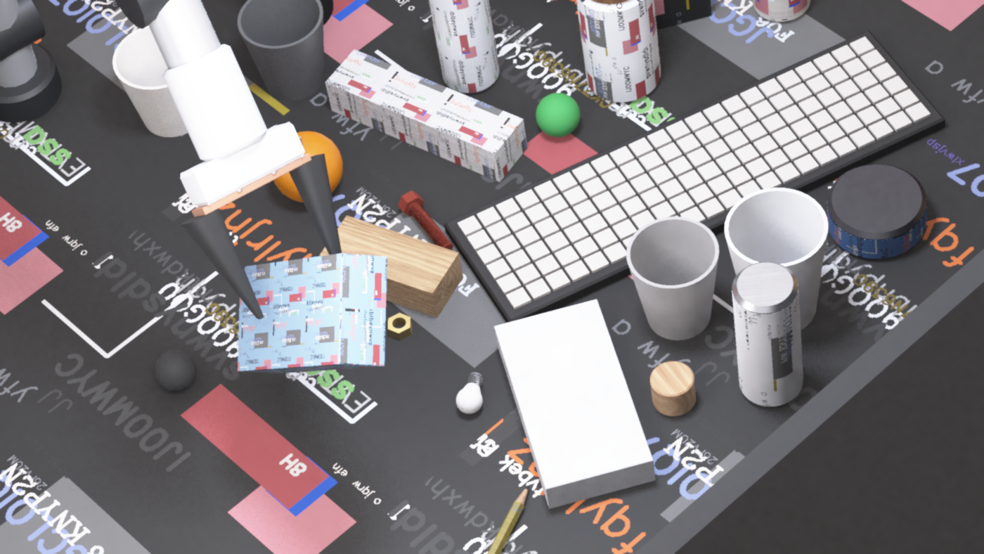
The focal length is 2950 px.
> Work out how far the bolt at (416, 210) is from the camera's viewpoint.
Roughly 8.6 feet
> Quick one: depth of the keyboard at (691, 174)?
Roughly 8.5 feet
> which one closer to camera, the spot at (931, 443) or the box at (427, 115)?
The spot at (931, 443)
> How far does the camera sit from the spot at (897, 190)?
Roughly 8.3 feet
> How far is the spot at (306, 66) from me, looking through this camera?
Roughly 8.8 feet
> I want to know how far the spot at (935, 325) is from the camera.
Roughly 6.9 feet
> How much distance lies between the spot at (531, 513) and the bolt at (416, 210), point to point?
Roughly 1.1 feet
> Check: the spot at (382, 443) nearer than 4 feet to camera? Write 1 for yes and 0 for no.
0
